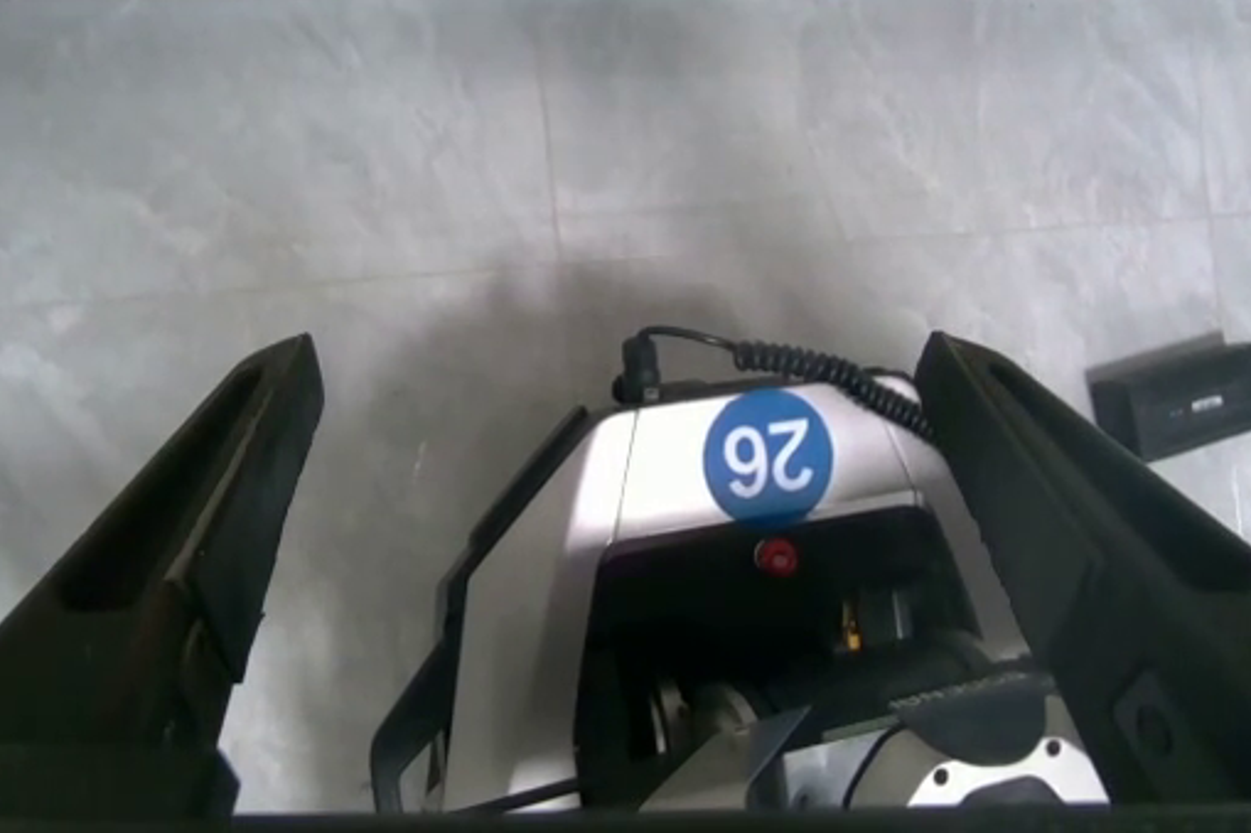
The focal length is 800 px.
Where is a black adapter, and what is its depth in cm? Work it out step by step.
Pixel: (1193, 399)
Edges: (1173, 354), (1201, 443)
Span in pixels = sqrt((1201 - 1173)^2 + (443 - 354)^2) = 93 px
Real span: about 10.2 cm
Distance = focal length * real span / span in pixels = 800 * 10.2 / 93 = 87.7 cm
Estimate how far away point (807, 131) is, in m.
0.815
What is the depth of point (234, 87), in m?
0.692
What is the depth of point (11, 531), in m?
0.653
